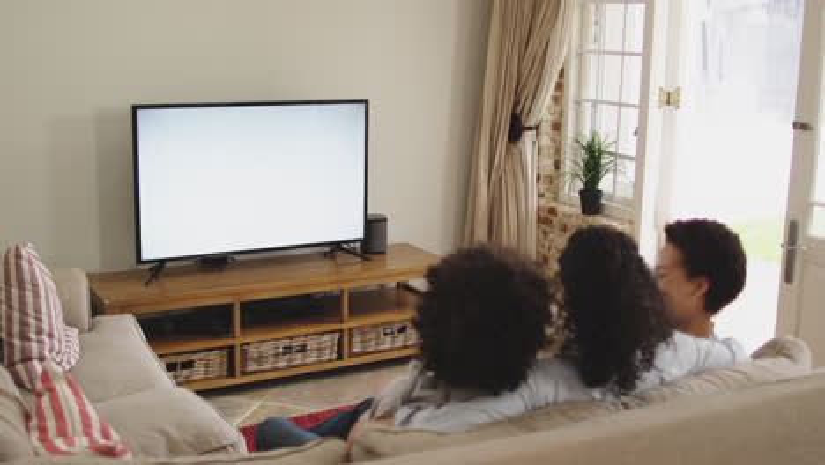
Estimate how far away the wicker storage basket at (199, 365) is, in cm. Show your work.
Edge pixels: (164, 366), (230, 357)
True size ≈ 30.5 cm
Size in the image = √((230 - 164)² + (366 - 357)²) = 67 px
Focal length ≈ 940 px
Depth = focal length × true size / size in the image = 940 × 30.5 / 67 = 427.9 cm
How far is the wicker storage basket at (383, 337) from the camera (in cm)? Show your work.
Edge pixels: (350, 342), (417, 332)
True size ≈ 33.9 cm
Size in the image = √((417 - 350)² + (342 - 332)²) = 68 px
Depth = focal length × true size / size in the image = 940 × 33.9 / 68 = 468.6 cm
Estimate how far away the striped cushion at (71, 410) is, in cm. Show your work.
Edge pixels: (43, 362), (123, 458)
True size ≈ 30.7 cm
Size in the image = √((123 - 43)² + (458 - 362)²) = 125 px
Depth = focal length × true size / size in the image = 940 × 30.7 / 125 = 230.9 cm
